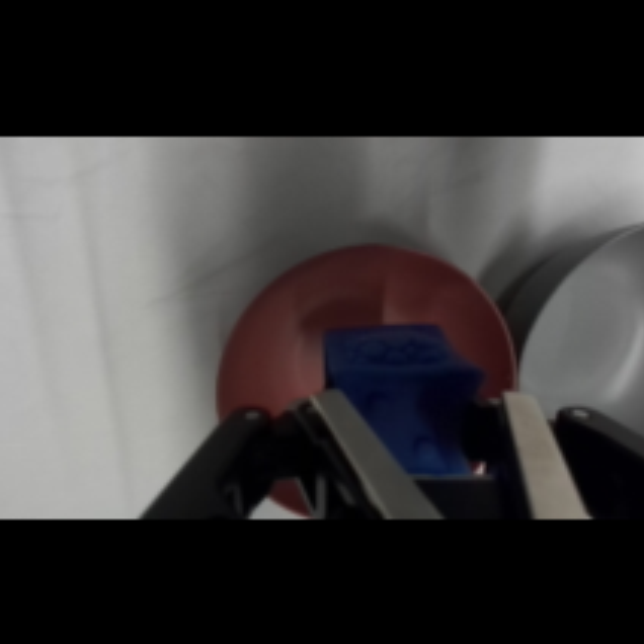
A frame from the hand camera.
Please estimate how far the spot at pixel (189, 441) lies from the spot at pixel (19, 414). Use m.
That's roughly 0.114 m.
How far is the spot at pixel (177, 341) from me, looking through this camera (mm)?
248 mm, roughly.
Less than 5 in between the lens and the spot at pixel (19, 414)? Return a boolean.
false
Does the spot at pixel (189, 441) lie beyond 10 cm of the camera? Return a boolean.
true
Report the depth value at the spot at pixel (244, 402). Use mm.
Maybe 230 mm.
